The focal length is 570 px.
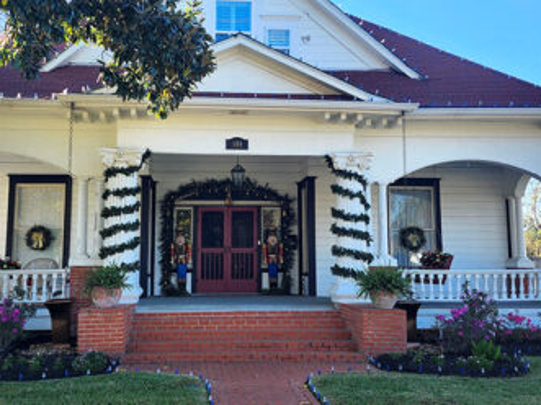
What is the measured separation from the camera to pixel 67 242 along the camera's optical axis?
13062 mm

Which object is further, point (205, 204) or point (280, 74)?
point (205, 204)

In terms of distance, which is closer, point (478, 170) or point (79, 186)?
point (79, 186)

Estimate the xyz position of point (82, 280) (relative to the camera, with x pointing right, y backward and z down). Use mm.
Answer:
(-3545, -10604, 1457)

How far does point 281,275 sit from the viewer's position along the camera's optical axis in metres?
14.1

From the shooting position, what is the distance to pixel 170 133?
35.8 ft

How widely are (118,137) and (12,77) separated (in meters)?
3.32

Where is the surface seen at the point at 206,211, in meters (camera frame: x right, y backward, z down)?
(-1.59, -14.09, 0.22)

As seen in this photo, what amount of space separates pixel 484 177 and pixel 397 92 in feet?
11.8

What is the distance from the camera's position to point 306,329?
10333 millimetres

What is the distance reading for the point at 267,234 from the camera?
46.8 ft

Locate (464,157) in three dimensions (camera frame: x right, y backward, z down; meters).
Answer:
(4.11, -12.22, -0.96)

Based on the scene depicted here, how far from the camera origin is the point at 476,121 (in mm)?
12230

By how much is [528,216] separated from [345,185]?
34.8 meters

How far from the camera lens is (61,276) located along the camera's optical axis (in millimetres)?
11846

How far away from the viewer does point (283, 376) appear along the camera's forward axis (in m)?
8.25

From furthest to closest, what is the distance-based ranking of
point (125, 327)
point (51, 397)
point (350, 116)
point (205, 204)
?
point (205, 204) > point (350, 116) > point (125, 327) > point (51, 397)

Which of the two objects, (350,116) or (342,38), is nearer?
(350,116)

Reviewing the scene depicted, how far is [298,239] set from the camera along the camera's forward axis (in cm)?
1415

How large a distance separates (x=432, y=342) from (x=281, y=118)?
17.5ft

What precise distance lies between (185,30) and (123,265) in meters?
4.89

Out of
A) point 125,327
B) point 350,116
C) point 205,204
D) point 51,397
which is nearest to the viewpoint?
point 51,397

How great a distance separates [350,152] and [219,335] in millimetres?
4368
